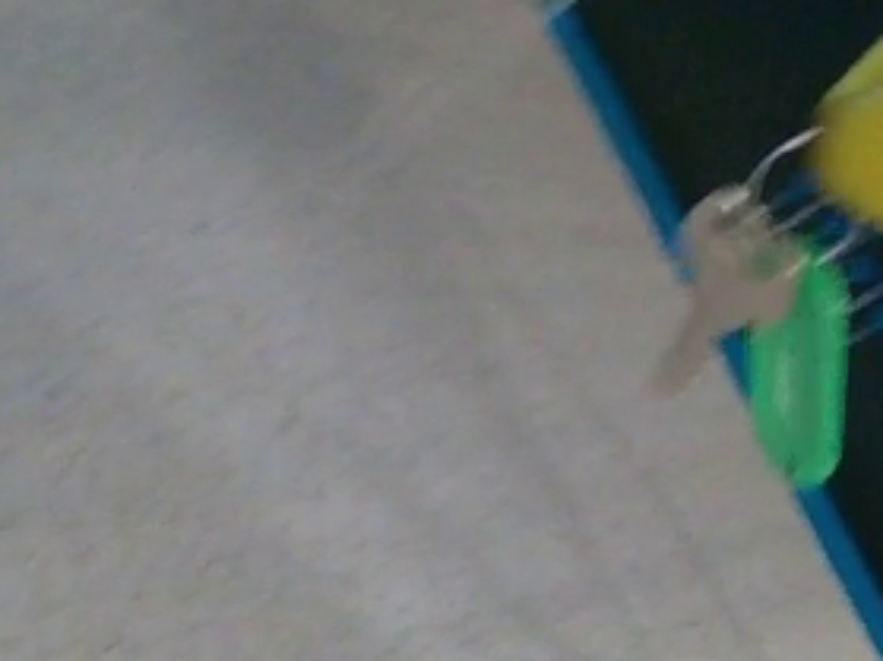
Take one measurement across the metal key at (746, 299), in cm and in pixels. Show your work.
Actual size: about 1.8 cm
Opposite edges: (690, 288), (790, 308)
Size in pixels = sqrt((790 - 690)^2 + (308 - 288)^2) = 102 px
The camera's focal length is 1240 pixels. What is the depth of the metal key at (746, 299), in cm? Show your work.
Depth = focal length * actual size / size in pixels = 1240 * 1.8 / 102 = 21.9 cm
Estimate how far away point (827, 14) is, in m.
0.831
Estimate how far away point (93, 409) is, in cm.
44.1
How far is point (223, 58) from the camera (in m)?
0.601
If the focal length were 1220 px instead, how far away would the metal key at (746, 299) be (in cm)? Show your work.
Depth = focal length * actual size / size in pixels = 1220 * 1.8 / 102 = 21.5 cm
